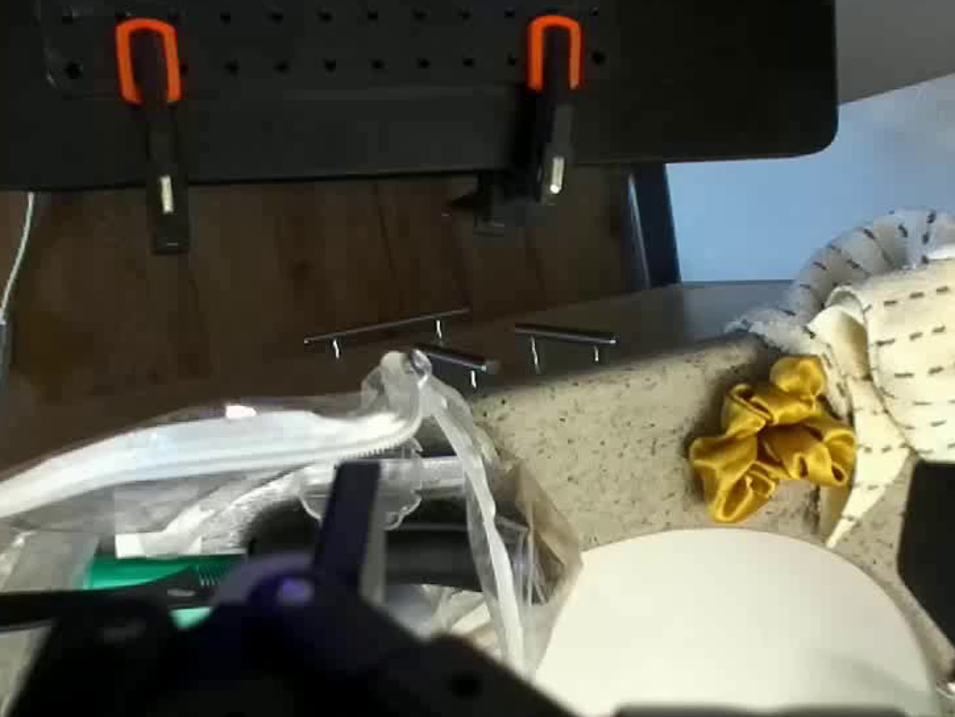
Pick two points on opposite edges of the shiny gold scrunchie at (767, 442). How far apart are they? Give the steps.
Real size ≈ 9.0 cm
Opposite edges: (689, 462), (838, 415)
Size in the image = sqrt((838 - 689)^2 + (462 - 415)^2) = 156 px
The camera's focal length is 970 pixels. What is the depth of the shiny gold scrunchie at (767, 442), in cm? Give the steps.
Distance from the camera = focal length * real size / size in the image = 970 * 9.0 / 156 = 56.0 cm
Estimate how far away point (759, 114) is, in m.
0.578
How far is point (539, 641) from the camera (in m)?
0.417
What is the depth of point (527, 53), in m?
0.533
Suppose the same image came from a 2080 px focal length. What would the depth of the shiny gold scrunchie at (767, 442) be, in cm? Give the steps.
Distance from the camera = focal length * real size / size in the image = 2080 * 9.0 / 156 = 120.0 cm
